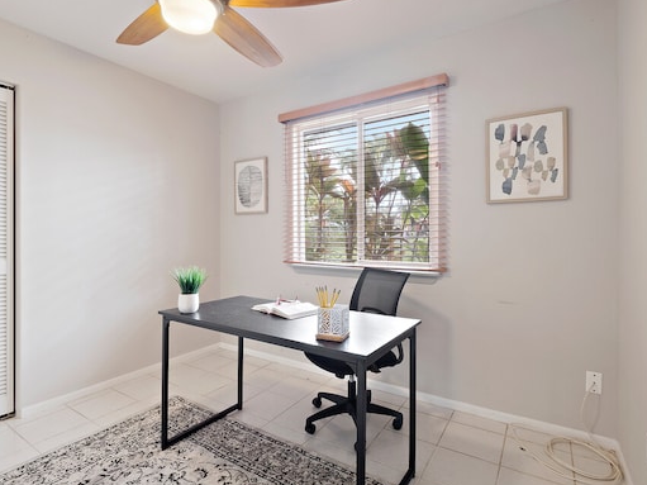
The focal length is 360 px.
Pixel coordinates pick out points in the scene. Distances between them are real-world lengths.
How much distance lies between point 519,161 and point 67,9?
294 cm

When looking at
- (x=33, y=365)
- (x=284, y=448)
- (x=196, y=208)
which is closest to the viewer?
(x=284, y=448)

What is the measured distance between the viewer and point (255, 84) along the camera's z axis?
10.9 feet

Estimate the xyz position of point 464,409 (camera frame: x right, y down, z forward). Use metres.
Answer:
(0.95, 1.13, 2.49)

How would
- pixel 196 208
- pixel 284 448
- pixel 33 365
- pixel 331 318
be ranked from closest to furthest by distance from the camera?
pixel 331 318 < pixel 284 448 < pixel 33 365 < pixel 196 208

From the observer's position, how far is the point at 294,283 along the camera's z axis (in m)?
3.28

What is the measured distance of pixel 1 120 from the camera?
2340 mm

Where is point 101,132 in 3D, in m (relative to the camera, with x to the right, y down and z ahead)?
(-1.76, -0.88, 2.84)

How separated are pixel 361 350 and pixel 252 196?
246 centimetres

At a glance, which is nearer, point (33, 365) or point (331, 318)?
point (331, 318)

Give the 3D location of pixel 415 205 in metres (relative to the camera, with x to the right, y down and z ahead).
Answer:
(0.68, -0.27, 2.67)

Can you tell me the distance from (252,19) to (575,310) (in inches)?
105

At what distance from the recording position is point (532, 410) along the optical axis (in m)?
2.26

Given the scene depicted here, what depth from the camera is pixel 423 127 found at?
8.61 feet

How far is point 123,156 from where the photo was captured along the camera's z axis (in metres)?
2.99

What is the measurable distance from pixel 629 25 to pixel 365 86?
1596mm

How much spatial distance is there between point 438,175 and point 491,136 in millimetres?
408

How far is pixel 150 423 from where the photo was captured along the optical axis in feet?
7.60

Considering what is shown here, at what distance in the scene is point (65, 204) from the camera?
2.62 metres

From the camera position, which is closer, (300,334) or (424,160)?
(300,334)

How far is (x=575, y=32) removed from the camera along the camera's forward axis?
2.09 meters

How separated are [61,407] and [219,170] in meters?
2.43

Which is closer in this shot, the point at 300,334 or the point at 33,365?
the point at 300,334
